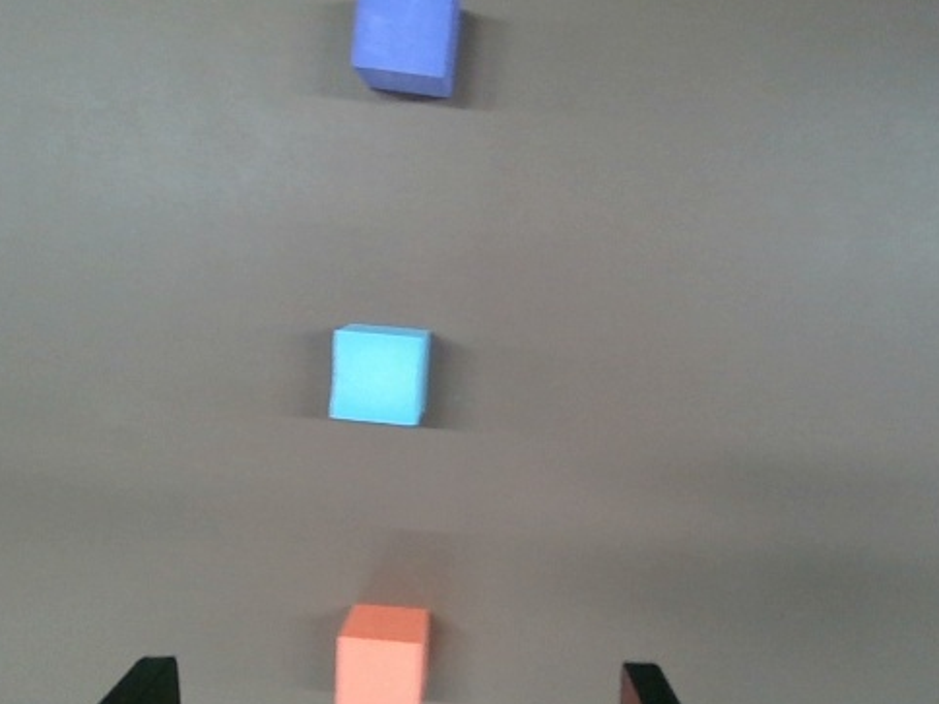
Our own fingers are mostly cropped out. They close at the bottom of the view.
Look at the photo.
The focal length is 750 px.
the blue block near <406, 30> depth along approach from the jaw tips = 341 millimetres
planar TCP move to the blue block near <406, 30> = 18 millimetres left, then 260 millimetres up
